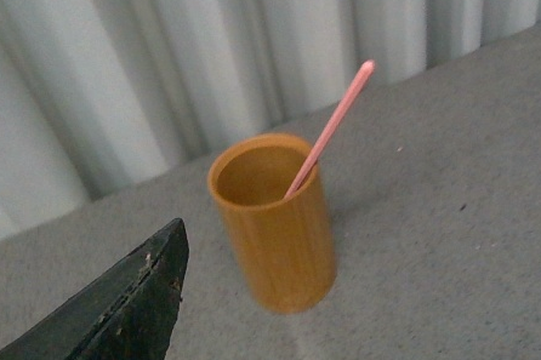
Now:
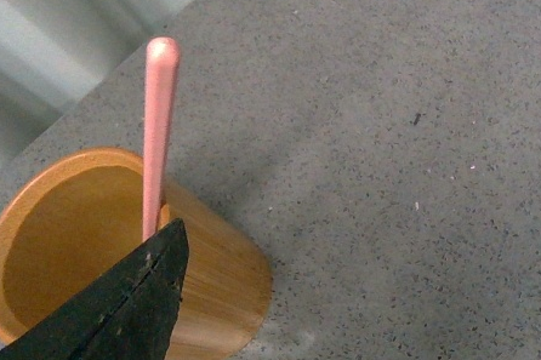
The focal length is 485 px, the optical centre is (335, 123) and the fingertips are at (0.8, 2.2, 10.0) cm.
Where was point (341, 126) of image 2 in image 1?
[409, 199]
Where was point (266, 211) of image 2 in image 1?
[344, 235]
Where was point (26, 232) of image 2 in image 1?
[228, 168]
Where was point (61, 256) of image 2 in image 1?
[235, 193]
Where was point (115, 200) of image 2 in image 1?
[275, 173]
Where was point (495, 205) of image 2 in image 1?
[504, 270]
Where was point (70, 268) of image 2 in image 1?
[237, 201]
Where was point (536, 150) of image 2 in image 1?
out of view
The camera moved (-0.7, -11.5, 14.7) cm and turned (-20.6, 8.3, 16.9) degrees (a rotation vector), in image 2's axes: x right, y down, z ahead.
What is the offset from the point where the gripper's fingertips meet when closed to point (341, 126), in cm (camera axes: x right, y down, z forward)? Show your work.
Match in image 1: (409, 199)
Lens distortion: small
With the camera's turn undone = (409, 199) rotated by (20.6, -8.3, -16.9) degrees = (332, 10)
Parallax in y = 10 - 126 = -116 px
Pixels from centre = 10 - 123 = -113 px
Depth = (focal length * move down - pixels from centre * move ahead) / parallax = (485 * (-11.5) - (-113) * 14.7) / (-116) = (-5577.5 - (-1661.1)) / (-116) = -3916.4 / (-116) = 33.8 cm
Right of the camera = (x - centre x) * depth / focal length = (341 - 335) * 33.8 / 485 = 0.4 cm
Down from the camera = (y - centre y) * depth / focal length = (126 - 123) * 33.8 / 485 = 0.2 cm
From the fingertips = (right, down, depth) - fingertips = (0.4, 0.2, 33.8) - (0.8, 2.2, 10.0) = (-0.4, -2.0, 23.8) cm
Between the fingers? no
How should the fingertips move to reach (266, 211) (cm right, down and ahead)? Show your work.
Match in image 1: (344, 235)
Lens distortion: small
With the camera's turn undone = (344, 235) rotated by (20.6, -8.3, -16.9) degrees = (280, 64)
Parallax in y = 64 - 211 = -147 px
Pixels from centre = 64 - 123 = -59 px
Depth = (focal length * move down - pixels from centre * move ahead) / parallax = (485 * (-11.5) - (-59) * 14.7) / (-147) = (-5577.5 - (-867.3)) / (-147) = -4710.2 / (-147) = 32.0 cm
Right of the camera = (x - centre x) * depth / focal length = (266 - 335) * 32.0 / 485 = -4.6 cm
Down from the camera = (y - centre y) * depth / focal length = (211 - 123) * 32.0 / 485 = 5.8 cm
From the fingertips = (right, down, depth) - fingertips = (-4.6, 5.8, 32.0) - (0.8, 2.2, 10.0) = (-5.4, 3.6, 22.0) cm
Between the fingers? no
